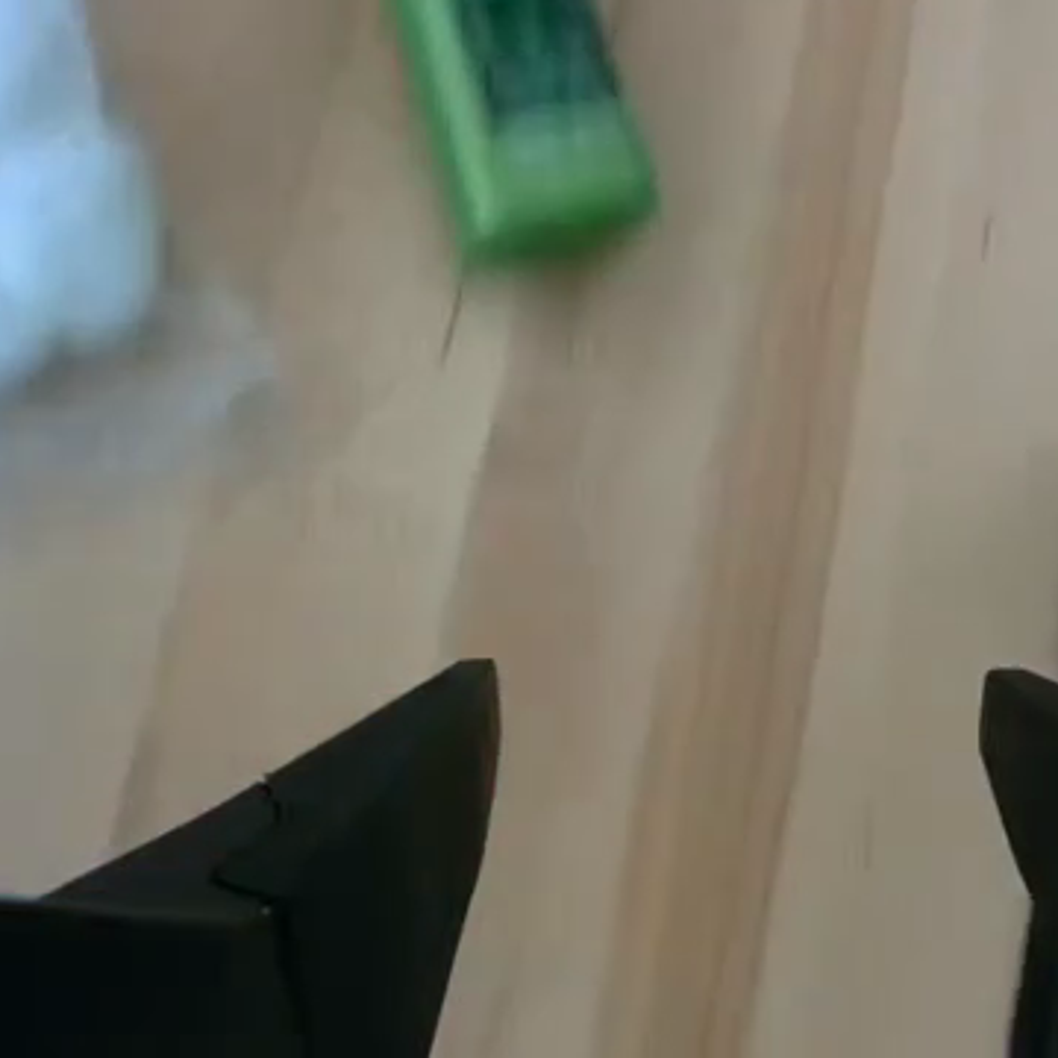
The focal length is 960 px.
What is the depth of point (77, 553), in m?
0.162
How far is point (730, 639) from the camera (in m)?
0.197
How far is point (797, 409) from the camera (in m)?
0.203
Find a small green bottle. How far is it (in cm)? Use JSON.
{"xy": [548, 171], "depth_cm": 16.3}
